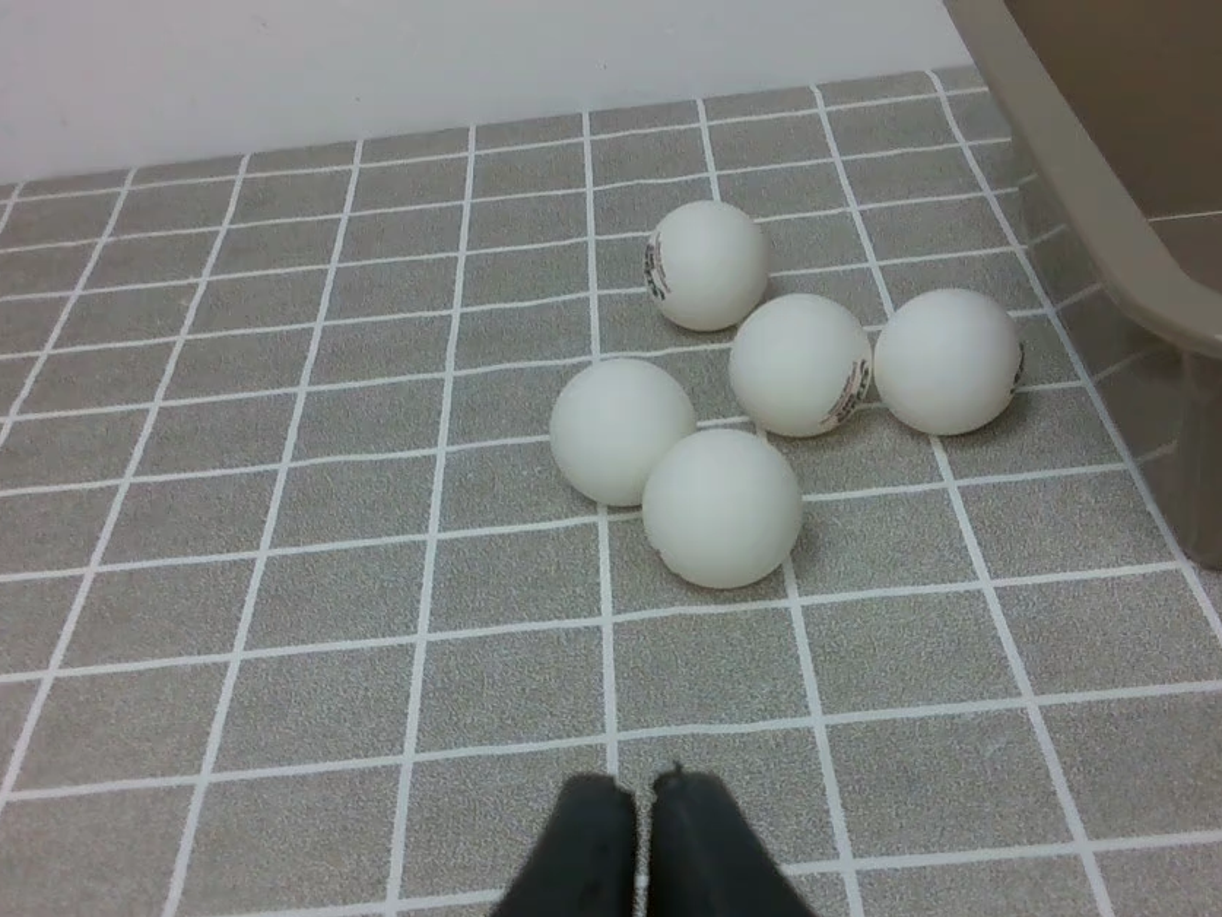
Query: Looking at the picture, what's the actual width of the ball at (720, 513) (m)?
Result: around 0.039 metres
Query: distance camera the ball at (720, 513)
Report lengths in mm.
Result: around 317 millimetres
